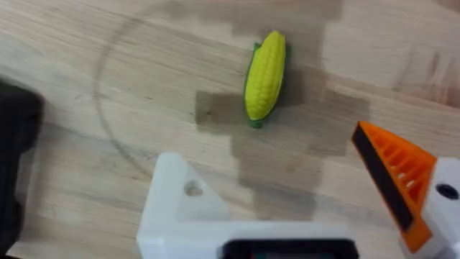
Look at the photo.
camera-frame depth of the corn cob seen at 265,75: 237 millimeters
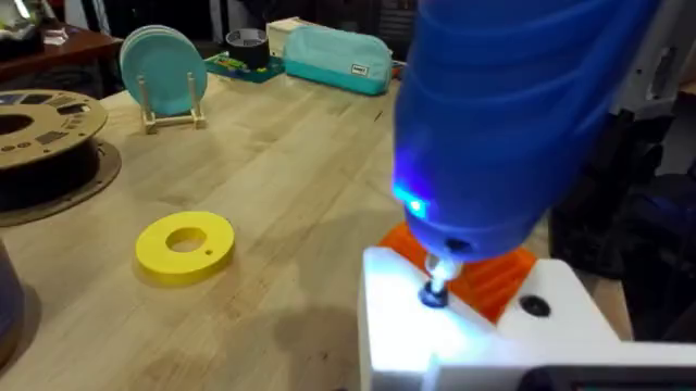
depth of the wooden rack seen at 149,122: 574 millimeters
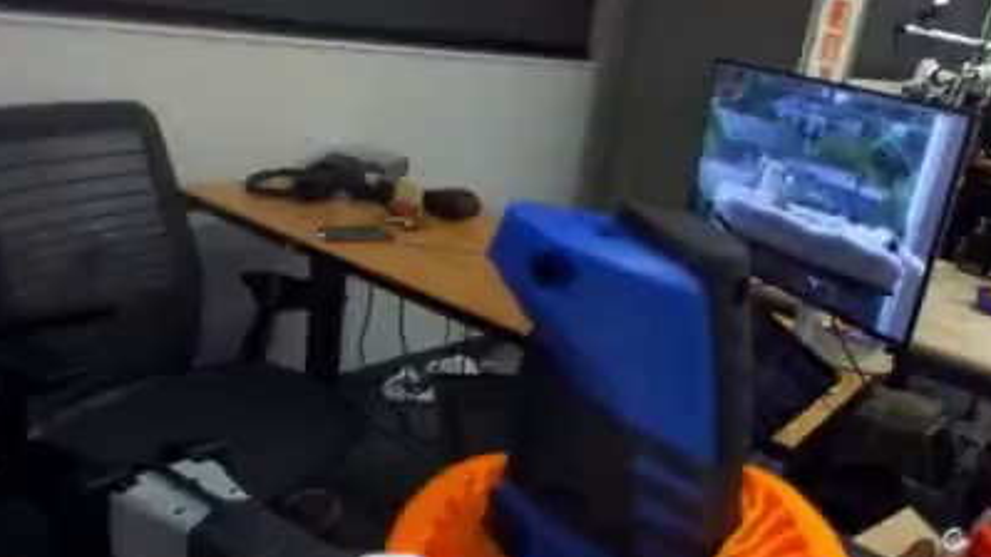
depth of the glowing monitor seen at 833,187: 1393 millimeters
